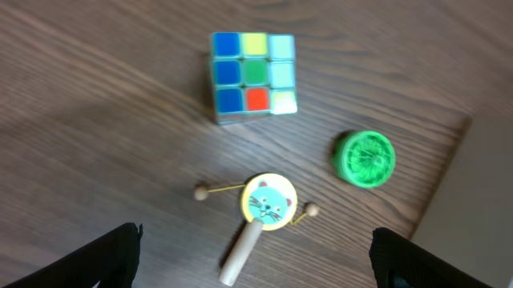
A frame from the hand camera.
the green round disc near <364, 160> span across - 2.2 inches
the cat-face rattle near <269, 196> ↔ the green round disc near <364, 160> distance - 3.6 inches
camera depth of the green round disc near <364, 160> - 9.1 inches
